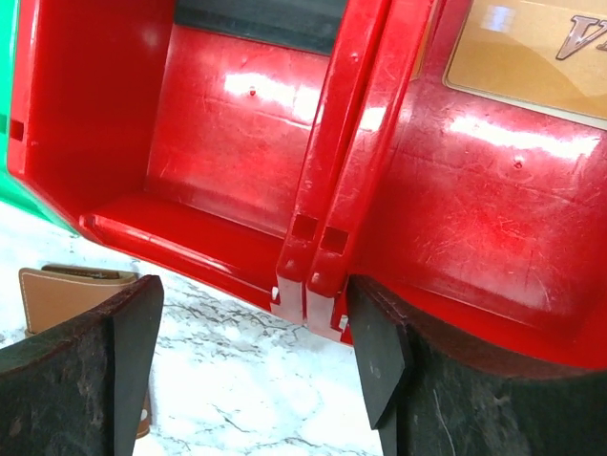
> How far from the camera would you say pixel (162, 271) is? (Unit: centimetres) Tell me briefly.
Looking through the camera, pixel (162, 271) is about 23.4 cm away.
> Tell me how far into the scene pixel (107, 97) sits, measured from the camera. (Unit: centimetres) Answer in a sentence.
The distance between the camera and pixel (107, 97) comes out to 17.7 cm.
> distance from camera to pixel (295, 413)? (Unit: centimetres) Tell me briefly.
Pixel (295, 413) appears at a camera distance of 23.0 cm.
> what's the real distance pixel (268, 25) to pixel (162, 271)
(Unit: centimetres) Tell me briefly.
The distance of pixel (268, 25) from pixel (162, 271) is about 14.2 cm.
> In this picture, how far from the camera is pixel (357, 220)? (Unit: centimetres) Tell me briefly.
Along the camera's viewing axis, pixel (357, 220) is 12.6 cm out.
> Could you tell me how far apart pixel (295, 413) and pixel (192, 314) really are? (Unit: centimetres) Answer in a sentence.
A straight line from pixel (295, 413) to pixel (192, 314) would be 8.0 cm long.
